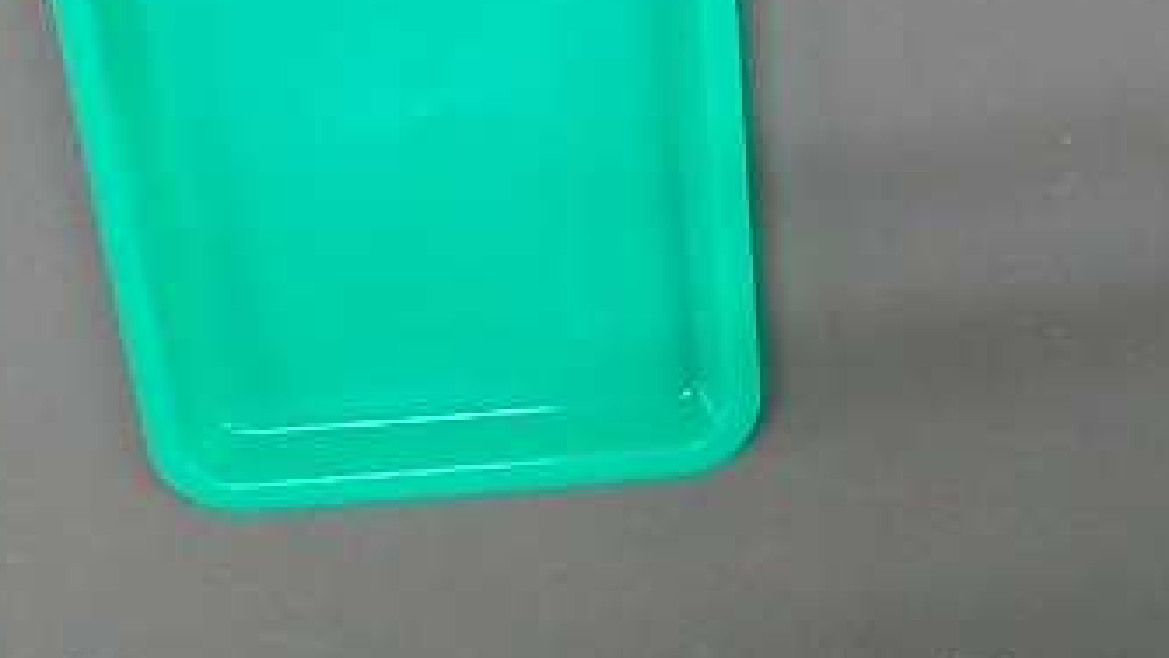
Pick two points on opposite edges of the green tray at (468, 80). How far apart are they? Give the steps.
True span ≈ 26.1 cm
Edges: (78, 115), (737, 56)
Span in pixels = √((737 − 78)² + (115 − 56)²) = 662 px
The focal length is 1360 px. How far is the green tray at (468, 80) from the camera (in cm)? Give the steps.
Distance = focal length × true span / span in pixels = 1360 × 26.1 / 662 = 53.6 cm
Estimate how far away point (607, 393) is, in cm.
60.3
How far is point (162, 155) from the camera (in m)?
0.564
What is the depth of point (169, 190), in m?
0.567
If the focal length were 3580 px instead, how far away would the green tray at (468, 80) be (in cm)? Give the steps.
Distance = focal length × true span / span in pixels = 3580 × 26.1 / 662 = 141.1 cm
